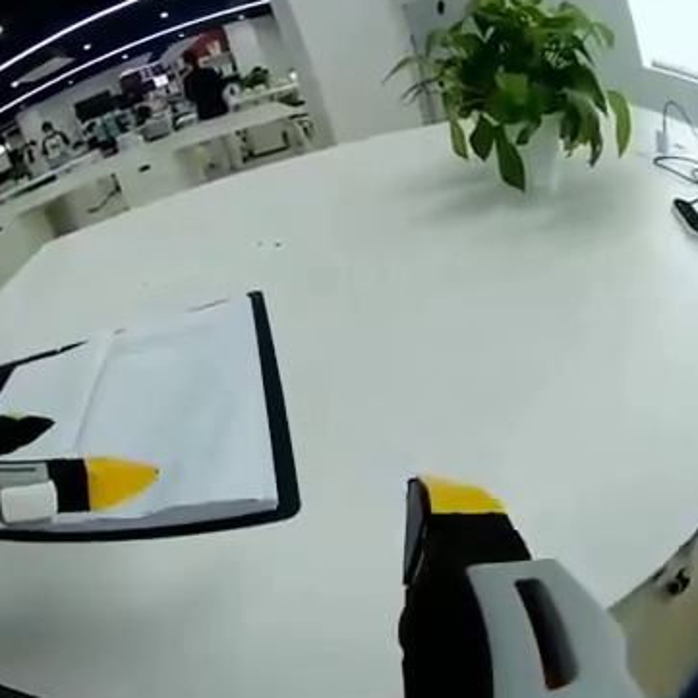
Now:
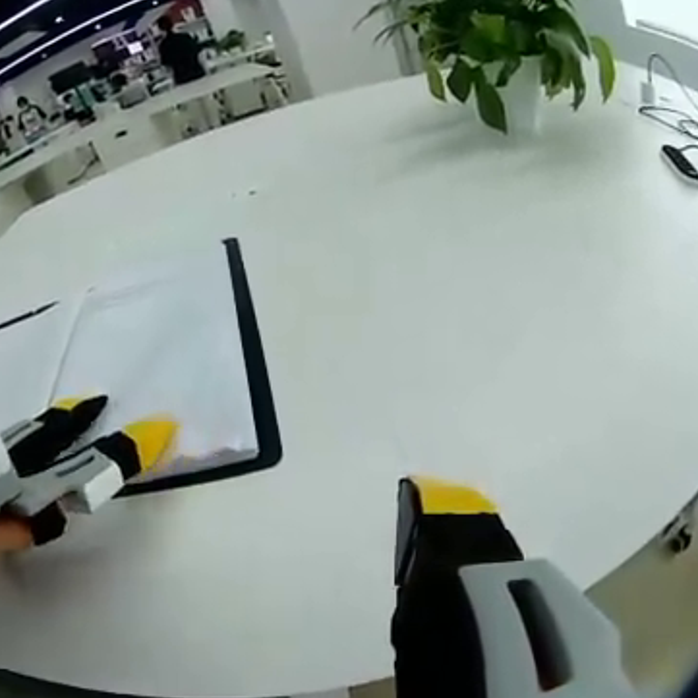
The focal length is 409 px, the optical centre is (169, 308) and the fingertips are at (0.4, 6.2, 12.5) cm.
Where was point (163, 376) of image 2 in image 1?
[189, 423]
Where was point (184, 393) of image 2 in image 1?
[209, 441]
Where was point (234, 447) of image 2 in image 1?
[256, 497]
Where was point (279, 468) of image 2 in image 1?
[297, 520]
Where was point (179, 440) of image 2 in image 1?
[204, 487]
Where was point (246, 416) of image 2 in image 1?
[267, 468]
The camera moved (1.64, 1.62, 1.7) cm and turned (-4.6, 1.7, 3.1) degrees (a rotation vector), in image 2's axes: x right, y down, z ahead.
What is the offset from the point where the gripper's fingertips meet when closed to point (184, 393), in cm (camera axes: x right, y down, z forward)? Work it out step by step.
Same point in image 1: (209, 441)
Lens distortion: too large to triangulate
Depth by eye ~ 30.5 cm
Right of the camera = (x - centre x) * depth / focal length = (184 - 169) * 30.5 / 409 = 1.1 cm
Down from the camera = (y - centre y) * depth / focal length = (393 - 308) * 30.5 / 409 = 6.3 cm
From the fingertips = (right, down, depth) - fingertips = (1.1, 6.3, 30.5) - (0.4, 6.2, 12.5) = (0.7, 0.1, 18.0) cm
Would closing now pinch that exact spot? no
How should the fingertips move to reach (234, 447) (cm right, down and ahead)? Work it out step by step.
Same point in image 1: (256, 497)
Lens distortion: too large to triangulate
Depth by eye ~ 24.8 cm
Right of the camera ~ 4.2 cm
Down from the camera ~ 8.9 cm
From the fingertips = (right, down, depth) - fingertips = (4.2, 8.9, 24.8) - (0.4, 6.2, 12.5) = (3.8, 2.7, 12.3) cm
Would closing now pinch that exact spot? no
